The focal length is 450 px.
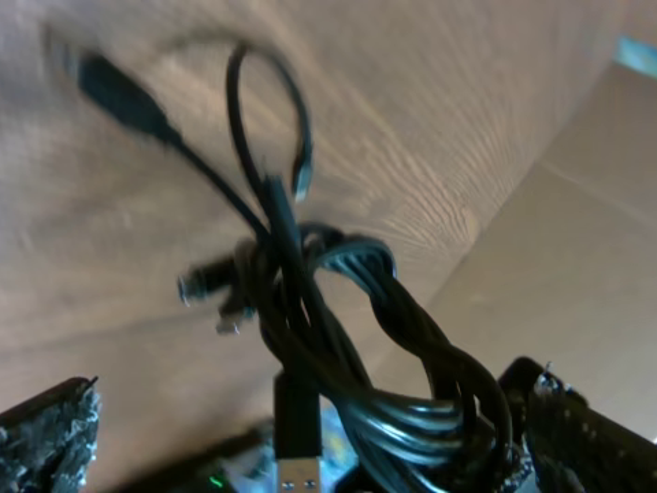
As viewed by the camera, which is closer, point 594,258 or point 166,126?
point 166,126

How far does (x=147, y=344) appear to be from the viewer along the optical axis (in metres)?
0.276

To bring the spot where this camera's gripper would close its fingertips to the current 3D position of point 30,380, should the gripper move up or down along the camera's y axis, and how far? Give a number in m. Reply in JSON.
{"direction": "down", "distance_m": 0.034}

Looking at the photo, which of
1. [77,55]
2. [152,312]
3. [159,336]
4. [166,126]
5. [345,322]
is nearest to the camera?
[77,55]

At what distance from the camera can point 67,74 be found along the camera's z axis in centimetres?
14.8

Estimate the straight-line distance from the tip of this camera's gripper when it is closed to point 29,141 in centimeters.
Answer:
13.6

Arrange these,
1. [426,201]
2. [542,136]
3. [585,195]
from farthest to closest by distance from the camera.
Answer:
[585,195], [542,136], [426,201]

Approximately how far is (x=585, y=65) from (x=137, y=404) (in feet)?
2.438

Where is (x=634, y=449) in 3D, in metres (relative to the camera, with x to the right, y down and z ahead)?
(0.046, 0.030, 0.067)

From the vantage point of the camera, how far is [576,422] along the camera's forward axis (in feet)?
0.257

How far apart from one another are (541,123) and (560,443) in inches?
27.64

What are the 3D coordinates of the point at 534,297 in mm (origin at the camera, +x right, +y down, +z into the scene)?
(379, 95, 825)

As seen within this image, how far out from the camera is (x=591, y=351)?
779 mm

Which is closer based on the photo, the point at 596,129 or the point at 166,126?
the point at 166,126

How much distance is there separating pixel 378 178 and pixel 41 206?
263 mm

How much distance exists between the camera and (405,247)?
554 millimetres

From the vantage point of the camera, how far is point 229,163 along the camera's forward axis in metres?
0.233

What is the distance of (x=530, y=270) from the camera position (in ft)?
2.731

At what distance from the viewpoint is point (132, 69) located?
0.164 meters

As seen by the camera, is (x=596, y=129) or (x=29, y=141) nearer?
(x=29, y=141)

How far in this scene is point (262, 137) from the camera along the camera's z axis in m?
0.239

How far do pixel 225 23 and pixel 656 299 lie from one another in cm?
83.0

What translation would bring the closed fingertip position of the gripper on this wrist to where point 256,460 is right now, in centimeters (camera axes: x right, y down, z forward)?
(-7.8, 20.8, 40.4)

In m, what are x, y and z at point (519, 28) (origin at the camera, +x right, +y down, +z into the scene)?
(0.174, -0.199, 0.406)

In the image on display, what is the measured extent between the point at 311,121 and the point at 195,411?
0.899 feet

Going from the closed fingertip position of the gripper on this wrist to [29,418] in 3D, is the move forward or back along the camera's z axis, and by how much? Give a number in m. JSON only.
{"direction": "back", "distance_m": 0.023}

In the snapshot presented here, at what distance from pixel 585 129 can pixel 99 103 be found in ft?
2.835
